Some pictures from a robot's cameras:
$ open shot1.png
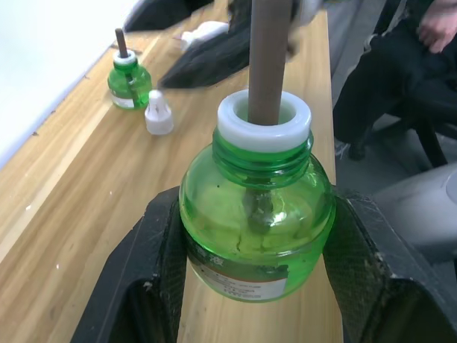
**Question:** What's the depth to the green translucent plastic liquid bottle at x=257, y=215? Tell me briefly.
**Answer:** Around 6.8cm.

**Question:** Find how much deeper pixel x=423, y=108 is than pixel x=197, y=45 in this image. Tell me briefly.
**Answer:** By about 69.5cm.

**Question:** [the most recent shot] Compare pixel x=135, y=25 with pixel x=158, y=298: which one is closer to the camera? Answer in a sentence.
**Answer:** Pixel x=158, y=298 is the nearer one.

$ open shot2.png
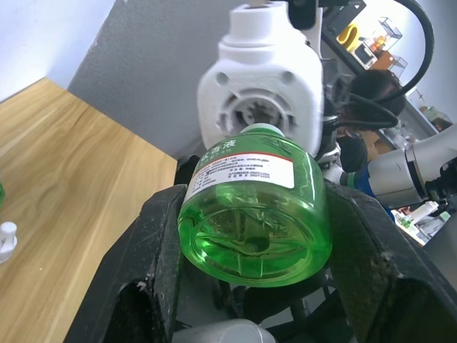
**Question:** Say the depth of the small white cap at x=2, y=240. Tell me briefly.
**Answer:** Roughly 26.8cm from the viewpoint.

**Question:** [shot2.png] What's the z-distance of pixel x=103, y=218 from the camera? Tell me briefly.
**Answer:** 40.1cm or so.

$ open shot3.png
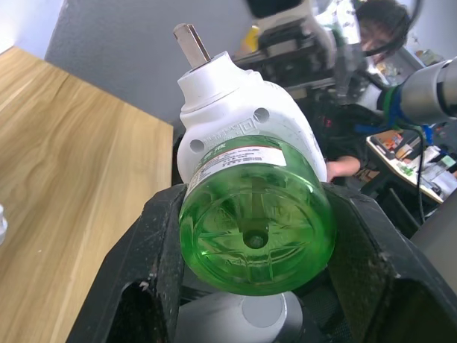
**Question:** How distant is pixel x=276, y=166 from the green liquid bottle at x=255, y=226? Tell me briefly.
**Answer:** Roughly 1.7cm in a straight line.

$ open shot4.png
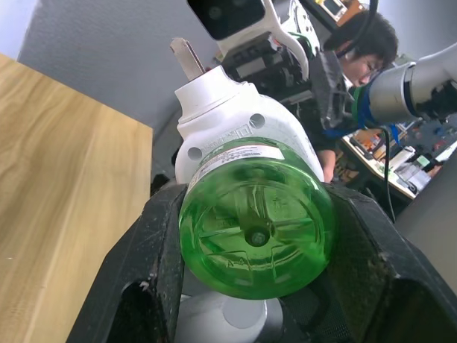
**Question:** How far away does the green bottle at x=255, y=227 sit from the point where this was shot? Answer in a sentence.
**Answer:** The green bottle at x=255, y=227 sits about 8.3cm away.

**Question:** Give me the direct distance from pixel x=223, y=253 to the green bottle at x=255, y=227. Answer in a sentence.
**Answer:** I get 1.2cm.

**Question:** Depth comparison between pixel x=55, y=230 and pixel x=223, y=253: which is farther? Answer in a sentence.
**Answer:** The more distant is pixel x=55, y=230.

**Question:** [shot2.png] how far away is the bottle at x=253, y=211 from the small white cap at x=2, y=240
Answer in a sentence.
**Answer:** They're about 29.0cm apart.

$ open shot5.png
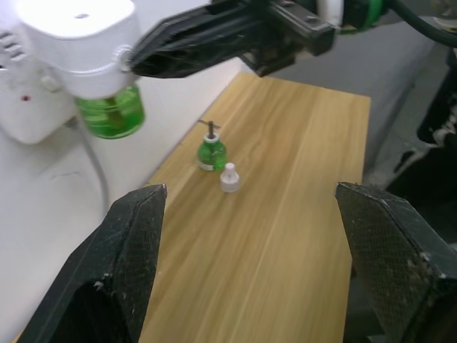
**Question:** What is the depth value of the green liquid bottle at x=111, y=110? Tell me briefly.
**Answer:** About 19.9cm.

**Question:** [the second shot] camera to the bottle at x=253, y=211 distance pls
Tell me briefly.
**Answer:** Roughly 7.7cm from the viewpoint.

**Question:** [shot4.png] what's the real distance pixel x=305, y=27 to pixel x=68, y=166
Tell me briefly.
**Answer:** 33.8cm

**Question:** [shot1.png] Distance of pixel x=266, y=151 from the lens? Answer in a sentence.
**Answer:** Pixel x=266, y=151 sits about 6.3cm away.

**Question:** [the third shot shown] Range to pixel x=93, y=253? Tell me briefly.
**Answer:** 30.6cm or so.

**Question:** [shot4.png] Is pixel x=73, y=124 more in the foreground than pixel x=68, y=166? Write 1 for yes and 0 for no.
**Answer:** 0

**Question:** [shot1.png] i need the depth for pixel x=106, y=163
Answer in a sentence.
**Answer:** It's about 26.9cm away.

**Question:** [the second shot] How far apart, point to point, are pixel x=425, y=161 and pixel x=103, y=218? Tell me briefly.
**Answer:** Roughly 38.9cm in a straight line.

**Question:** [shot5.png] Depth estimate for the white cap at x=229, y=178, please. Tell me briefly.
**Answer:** 41.2cm from the camera.

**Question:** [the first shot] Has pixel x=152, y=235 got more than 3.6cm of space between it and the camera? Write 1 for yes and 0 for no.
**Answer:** 1

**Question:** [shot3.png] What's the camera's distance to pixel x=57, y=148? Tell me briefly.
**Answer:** Close to 38.0cm.

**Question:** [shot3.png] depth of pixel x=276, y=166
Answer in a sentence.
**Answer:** I'd say 7.7cm.

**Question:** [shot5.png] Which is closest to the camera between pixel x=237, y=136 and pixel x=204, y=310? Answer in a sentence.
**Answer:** It looks like pixel x=204, y=310 is nearer.

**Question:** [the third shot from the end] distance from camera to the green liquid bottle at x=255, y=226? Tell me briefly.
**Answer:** 8.0cm.

